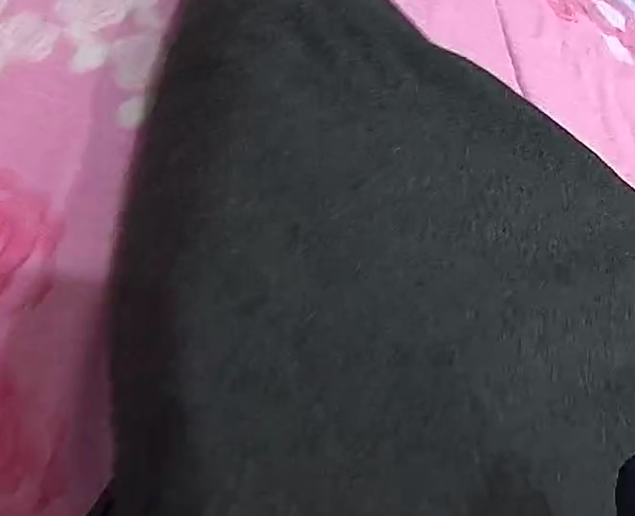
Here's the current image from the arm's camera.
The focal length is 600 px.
pixel (228, 36) farther than pixel (377, 488) by (cm): 3.7
camera range to pixel (347, 197) (cm): 14.2
distance from pixel (228, 36) to pixel (377, 488) (cm): 11.7
straight-line distance pixel (151, 120) to pixel (347, 197) (cm): 5.3
nearer the camera, pixel (199, 408) or pixel (207, 142): pixel (199, 408)
measured distance pixel (454, 191) to pixel (207, 142) (cm): 6.9
